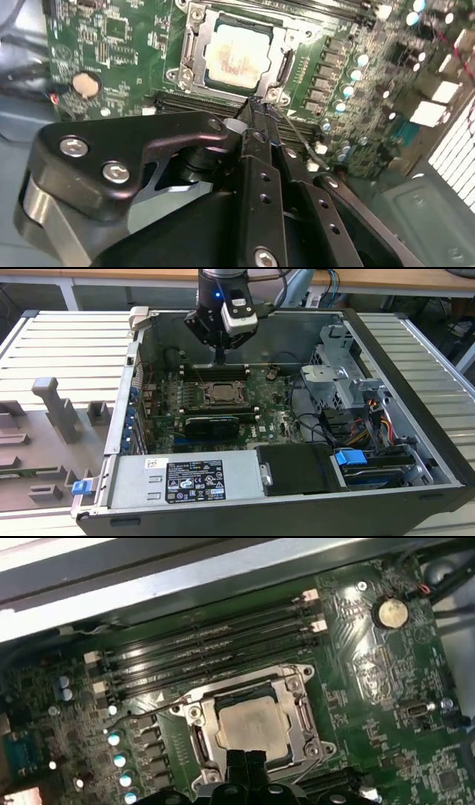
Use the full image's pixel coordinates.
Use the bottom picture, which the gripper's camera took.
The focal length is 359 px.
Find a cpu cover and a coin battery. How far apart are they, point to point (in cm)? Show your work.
Cpu cover: pixel (302, 715), depth ≈ 23.9 cm
Coin battery: pixel (391, 612), depth ≈ 24.1 cm
Difference in the image plane ≈ 9.2 cm
Depth difference = 24.1 − 23.9 = 0.2 cm
Distance = √(difference in the image plane² + depth difference²) = √(9.2² + 0.2²) = 9.2 cm
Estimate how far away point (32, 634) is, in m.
0.102
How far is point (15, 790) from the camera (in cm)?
22.0
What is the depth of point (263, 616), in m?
0.244
